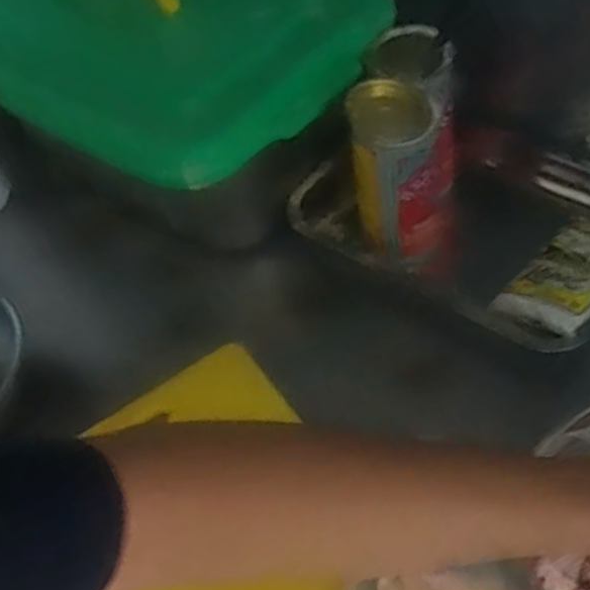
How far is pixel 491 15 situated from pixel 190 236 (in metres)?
0.331

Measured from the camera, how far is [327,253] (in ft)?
2.130

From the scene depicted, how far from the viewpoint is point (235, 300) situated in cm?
68.4

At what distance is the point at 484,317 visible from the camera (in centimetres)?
56.4

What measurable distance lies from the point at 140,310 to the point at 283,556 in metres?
0.456

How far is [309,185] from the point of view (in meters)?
0.686

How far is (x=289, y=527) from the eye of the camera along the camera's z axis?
10.82 inches

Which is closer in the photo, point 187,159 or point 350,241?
point 187,159

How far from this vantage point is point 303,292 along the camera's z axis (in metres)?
0.653

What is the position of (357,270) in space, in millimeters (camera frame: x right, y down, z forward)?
(57, -21, 639)

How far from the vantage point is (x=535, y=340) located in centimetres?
54.5

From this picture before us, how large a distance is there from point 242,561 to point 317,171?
472 mm

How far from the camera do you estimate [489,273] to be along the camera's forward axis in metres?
0.766

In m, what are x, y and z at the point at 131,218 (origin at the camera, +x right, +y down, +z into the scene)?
(-0.149, -0.068, 0.711)

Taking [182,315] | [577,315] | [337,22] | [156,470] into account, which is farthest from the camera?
[182,315]

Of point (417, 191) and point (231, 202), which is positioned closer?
point (417, 191)

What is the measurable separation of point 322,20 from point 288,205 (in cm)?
15.4

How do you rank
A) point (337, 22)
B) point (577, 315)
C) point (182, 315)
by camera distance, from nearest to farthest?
point (577, 315) < point (337, 22) < point (182, 315)

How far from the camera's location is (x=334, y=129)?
2.247ft

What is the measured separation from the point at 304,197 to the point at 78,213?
8.43 inches

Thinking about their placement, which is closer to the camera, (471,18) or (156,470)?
(156,470)

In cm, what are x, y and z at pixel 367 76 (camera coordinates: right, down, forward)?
(5.9, -16.8, 57.7)

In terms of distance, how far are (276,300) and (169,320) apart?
10.9 centimetres
